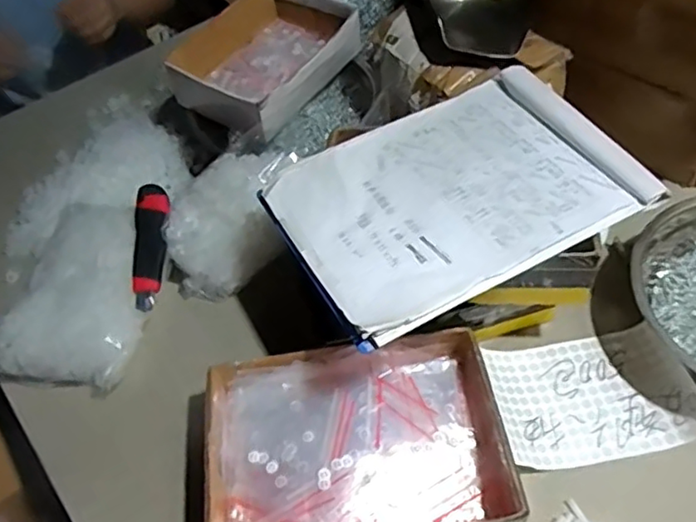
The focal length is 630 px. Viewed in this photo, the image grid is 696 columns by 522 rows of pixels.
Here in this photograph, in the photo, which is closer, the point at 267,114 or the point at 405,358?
the point at 405,358

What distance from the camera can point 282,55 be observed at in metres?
0.843

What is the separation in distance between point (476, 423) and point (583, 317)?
0.183 m

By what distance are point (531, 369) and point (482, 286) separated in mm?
172

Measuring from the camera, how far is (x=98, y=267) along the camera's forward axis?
674 millimetres

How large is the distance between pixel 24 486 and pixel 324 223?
0.532 meters

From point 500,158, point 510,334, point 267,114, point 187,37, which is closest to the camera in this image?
point 500,158

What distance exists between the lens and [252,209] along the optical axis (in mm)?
698

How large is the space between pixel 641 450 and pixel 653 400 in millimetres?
54

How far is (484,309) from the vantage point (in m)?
0.599

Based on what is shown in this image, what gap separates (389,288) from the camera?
1.659 ft

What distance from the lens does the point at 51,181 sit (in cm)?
85.5

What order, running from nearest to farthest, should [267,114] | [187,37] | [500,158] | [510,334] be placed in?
[500,158] → [510,334] → [267,114] → [187,37]

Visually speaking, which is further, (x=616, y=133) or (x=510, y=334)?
(x=616, y=133)

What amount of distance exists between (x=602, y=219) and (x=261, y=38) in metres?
0.555

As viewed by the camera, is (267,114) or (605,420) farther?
(267,114)

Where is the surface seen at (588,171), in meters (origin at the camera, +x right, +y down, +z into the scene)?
(0.219, -0.081, 0.574)

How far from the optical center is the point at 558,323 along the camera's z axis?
659mm

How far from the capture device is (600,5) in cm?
71.0

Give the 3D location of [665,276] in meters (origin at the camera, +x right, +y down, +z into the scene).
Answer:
(0.330, 0.016, 0.655)

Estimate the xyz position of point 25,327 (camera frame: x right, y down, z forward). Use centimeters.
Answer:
(-34.1, 7.0, 66.6)

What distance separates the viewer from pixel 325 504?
51.5 cm

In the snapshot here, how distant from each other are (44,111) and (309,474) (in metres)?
0.601
